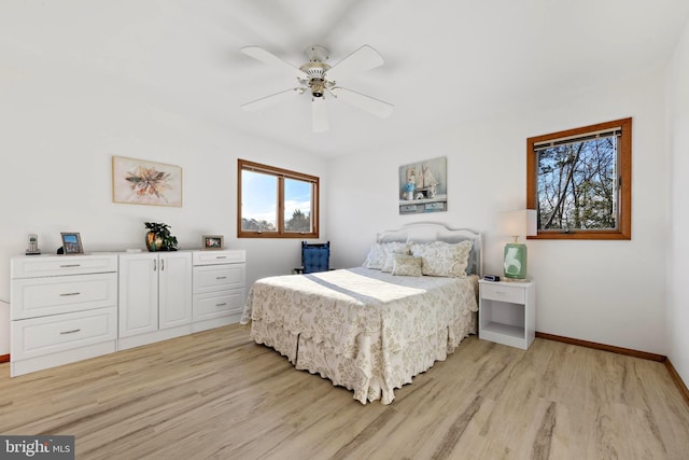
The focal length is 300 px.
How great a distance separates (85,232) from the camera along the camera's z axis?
2.96m

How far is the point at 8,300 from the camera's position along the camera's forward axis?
8.41ft

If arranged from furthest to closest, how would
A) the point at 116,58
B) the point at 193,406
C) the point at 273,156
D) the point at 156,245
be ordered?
1. the point at 273,156
2. the point at 156,245
3. the point at 116,58
4. the point at 193,406

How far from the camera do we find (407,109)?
133 inches

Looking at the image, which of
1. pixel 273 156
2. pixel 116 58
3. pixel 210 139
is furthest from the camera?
pixel 273 156

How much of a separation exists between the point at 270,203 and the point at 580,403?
13.7 ft

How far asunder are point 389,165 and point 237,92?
243 centimetres

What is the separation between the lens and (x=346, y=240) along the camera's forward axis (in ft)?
16.9

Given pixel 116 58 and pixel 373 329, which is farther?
pixel 116 58

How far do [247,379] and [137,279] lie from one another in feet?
5.24

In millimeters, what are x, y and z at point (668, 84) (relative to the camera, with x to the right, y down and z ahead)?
(2759, -1239, 2520)

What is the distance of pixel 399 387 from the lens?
2.16 m

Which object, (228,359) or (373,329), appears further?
(228,359)

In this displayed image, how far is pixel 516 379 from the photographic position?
230 centimetres

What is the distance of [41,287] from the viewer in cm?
245

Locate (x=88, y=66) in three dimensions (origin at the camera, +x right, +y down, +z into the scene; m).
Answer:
(-2.22, -1.42, 2.57)

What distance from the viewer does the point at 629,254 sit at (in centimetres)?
274

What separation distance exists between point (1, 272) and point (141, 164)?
1.50 metres

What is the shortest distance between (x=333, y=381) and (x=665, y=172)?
10.9 ft

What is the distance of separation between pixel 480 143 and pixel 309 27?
2.54 metres

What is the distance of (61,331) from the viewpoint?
2.54 meters

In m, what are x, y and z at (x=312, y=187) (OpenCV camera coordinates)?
(-0.57, -0.76, 5.32)

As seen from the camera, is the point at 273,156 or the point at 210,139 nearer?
the point at 210,139
